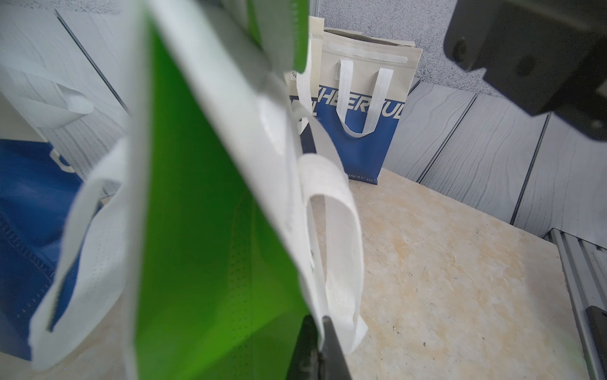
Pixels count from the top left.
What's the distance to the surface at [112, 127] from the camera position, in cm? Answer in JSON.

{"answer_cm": 36.7}

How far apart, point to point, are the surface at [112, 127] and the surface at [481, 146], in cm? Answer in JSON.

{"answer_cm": 75.7}

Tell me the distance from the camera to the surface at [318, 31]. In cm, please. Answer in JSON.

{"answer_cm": 30.3}

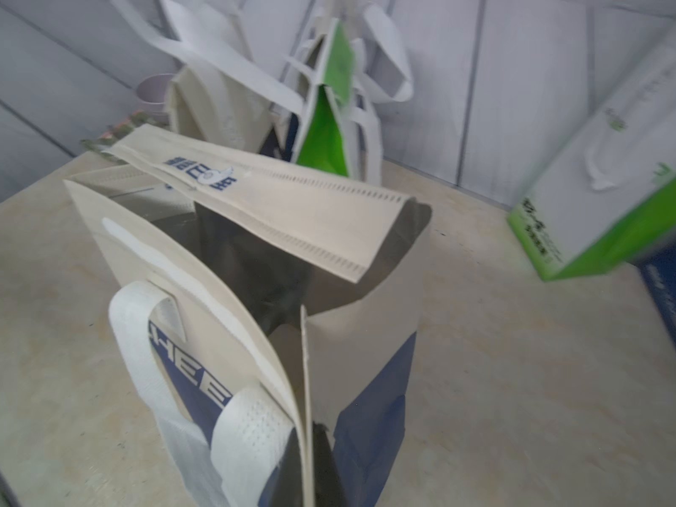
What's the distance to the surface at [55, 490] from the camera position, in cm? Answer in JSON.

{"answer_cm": 26.8}

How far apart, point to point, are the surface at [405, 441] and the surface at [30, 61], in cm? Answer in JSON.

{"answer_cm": 83.8}

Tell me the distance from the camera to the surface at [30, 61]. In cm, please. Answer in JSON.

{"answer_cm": 47.7}

